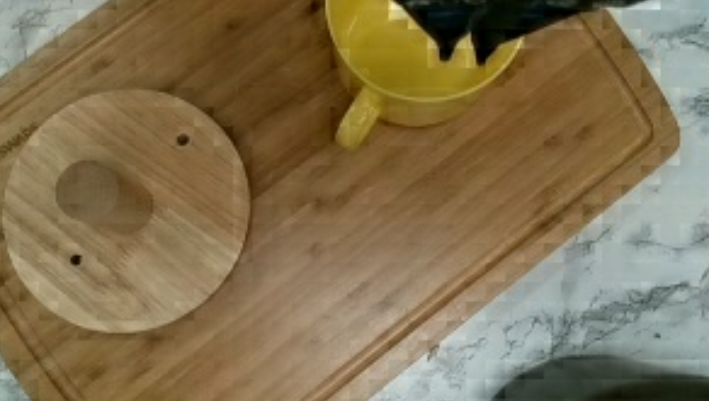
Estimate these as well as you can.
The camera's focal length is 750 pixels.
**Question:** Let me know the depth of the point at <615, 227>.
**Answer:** around 0.476m

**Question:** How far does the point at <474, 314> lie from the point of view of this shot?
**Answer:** around 0.468m

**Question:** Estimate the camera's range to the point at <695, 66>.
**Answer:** around 0.493m

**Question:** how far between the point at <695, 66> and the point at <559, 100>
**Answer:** around 0.097m

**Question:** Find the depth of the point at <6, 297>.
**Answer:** around 0.448m

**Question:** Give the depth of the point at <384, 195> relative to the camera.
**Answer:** around 0.458m

